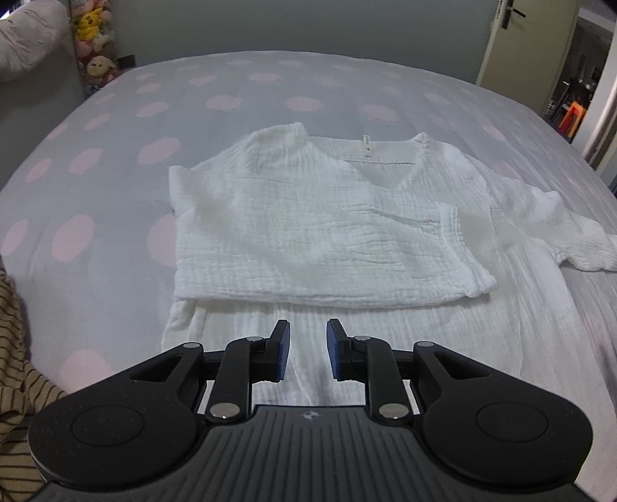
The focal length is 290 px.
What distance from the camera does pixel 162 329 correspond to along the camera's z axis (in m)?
0.202

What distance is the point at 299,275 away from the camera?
0.247 meters

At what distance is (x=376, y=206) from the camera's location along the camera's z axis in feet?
1.034

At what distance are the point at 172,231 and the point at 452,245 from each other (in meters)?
0.290

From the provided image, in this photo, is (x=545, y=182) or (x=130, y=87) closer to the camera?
(x=545, y=182)

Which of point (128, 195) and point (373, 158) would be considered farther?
point (373, 158)

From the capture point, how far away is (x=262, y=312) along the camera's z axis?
223mm

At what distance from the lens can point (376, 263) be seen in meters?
0.266

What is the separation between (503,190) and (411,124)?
209 mm

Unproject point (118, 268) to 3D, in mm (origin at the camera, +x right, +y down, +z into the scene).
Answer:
(-181, 7, 229)

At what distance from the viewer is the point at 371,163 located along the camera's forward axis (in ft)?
1.209

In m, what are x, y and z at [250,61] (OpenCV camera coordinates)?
(-0.174, -0.569, 0.679)

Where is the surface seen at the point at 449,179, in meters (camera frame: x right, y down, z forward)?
(0.199, -0.116, 0.373)

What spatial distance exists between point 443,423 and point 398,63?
182.4 cm

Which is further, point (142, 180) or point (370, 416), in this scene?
point (142, 180)

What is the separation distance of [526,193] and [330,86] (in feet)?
1.516

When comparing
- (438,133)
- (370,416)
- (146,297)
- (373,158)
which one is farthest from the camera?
(438,133)

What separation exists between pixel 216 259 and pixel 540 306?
0.353 metres

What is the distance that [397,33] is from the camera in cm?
120.6

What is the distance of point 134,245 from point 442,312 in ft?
0.976

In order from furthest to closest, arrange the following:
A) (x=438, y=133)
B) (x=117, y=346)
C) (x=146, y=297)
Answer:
(x=438, y=133) → (x=146, y=297) → (x=117, y=346)

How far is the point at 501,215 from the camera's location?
339mm

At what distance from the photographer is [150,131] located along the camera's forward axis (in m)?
0.389
